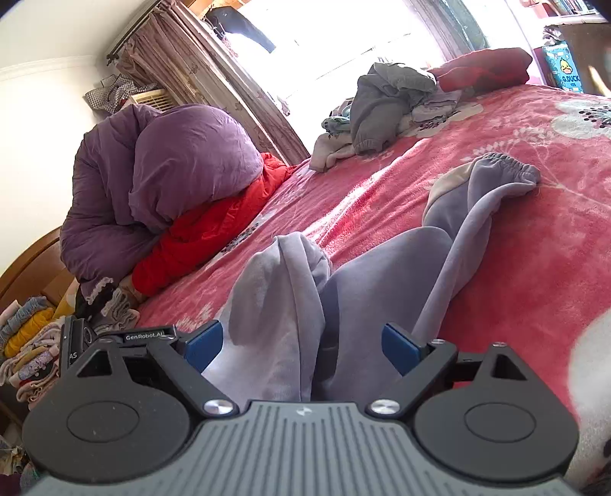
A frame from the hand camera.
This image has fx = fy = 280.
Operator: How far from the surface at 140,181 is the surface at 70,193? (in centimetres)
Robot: 128.1
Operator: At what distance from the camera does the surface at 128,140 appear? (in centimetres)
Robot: 75.5
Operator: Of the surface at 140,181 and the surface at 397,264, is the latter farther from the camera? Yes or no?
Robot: no
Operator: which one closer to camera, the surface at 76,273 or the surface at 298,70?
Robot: surface at 76,273
